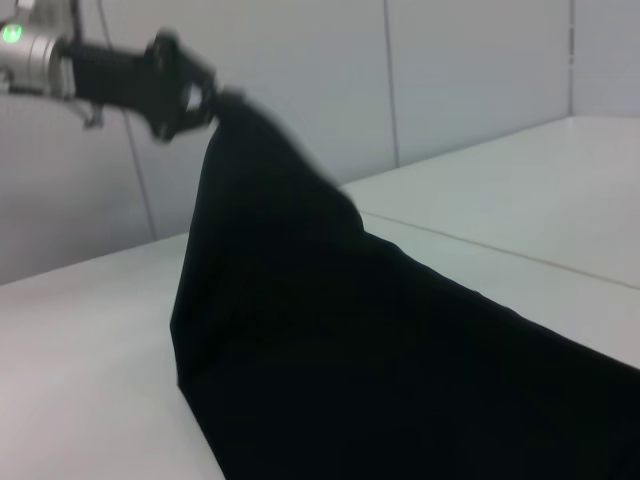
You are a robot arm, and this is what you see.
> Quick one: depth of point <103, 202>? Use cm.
78.3 centimetres or so.
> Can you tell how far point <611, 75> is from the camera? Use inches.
About 42.2 inches.
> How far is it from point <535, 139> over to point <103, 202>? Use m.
They're about 0.691 metres apart.
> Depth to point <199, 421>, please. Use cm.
It's about 36.8 centimetres away.
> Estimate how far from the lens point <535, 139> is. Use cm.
It's roughly 102.2 centimetres from the lens.
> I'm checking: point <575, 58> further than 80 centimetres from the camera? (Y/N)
Y
